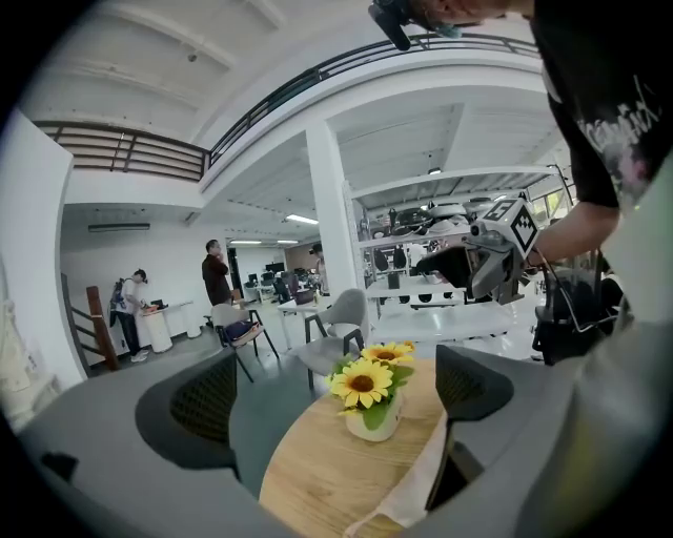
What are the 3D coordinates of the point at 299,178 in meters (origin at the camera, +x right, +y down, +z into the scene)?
(-0.722, -1.648, 2.525)

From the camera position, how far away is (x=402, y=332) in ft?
4.327

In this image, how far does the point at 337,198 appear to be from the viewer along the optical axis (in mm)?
1201

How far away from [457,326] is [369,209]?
1.527 m

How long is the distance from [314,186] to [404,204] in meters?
0.997

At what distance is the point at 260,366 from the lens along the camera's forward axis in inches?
62.72

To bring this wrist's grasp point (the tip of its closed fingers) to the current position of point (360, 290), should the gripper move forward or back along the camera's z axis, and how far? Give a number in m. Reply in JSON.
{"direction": "forward", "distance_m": 1.053}

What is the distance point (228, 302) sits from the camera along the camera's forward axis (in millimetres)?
2047

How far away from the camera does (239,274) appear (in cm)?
503.0

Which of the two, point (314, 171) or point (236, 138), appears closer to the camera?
point (314, 171)

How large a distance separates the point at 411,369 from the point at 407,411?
0.374 ft

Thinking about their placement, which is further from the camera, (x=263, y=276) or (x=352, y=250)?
(x=263, y=276)

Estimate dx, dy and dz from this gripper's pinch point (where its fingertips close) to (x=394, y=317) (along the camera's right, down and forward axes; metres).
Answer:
(0.597, 0.462, 1.570)

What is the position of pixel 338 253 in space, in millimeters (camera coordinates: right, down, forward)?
(-17, -142, 1268)

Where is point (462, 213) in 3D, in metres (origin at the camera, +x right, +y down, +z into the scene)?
(0.956, -0.454, 1.032)

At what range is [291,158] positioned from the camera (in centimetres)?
192.8

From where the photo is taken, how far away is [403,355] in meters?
0.265

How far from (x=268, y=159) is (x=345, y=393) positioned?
218.3cm

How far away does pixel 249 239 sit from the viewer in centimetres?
489.9

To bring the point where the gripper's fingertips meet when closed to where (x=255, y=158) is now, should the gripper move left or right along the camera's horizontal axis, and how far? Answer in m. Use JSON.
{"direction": "left", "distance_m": 1.007}

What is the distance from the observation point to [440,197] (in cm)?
144.9

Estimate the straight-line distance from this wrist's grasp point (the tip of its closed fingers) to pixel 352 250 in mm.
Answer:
1237

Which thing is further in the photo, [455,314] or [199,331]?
[199,331]

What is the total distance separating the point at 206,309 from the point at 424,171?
5.526 metres

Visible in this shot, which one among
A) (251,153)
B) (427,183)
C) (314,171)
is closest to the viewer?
(427,183)

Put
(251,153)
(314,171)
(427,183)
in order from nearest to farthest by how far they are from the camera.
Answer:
(427,183) < (314,171) < (251,153)

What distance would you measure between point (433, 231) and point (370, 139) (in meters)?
1.688
